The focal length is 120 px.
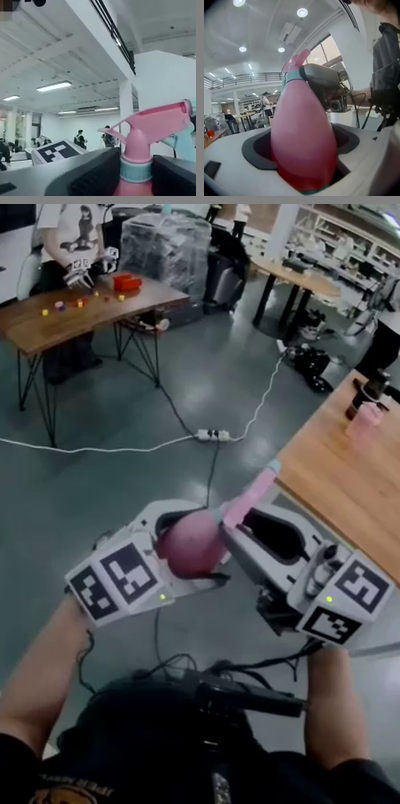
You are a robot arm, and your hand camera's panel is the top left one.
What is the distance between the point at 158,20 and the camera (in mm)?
3600

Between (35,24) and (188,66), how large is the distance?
3335 millimetres

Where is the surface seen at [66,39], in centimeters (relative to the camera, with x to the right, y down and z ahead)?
(-49.9, -85.9, 183.7)

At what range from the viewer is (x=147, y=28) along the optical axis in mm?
4014

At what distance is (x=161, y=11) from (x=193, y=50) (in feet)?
8.947

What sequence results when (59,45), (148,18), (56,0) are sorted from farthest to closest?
(148,18) → (59,45) → (56,0)

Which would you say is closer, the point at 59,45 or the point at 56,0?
the point at 56,0

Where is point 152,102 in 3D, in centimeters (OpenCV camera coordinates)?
(128.7, 12.2, 281.3)

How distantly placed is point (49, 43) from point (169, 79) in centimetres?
273.4

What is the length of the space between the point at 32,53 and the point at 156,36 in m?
4.383

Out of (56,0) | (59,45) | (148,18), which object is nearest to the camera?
(56,0)

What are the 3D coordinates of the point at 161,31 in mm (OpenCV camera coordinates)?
(2311, -2622, 4005)

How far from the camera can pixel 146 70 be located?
3.093 meters

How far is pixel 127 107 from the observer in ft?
8.272

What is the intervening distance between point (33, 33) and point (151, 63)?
2768 mm

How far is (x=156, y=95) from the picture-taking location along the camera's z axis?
9.190 feet

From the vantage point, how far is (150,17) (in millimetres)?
3543

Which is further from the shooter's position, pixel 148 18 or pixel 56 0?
pixel 148 18

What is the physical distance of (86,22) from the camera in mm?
1426

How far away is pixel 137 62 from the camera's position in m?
3.298

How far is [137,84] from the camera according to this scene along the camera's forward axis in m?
3.136

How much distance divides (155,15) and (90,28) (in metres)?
3.414
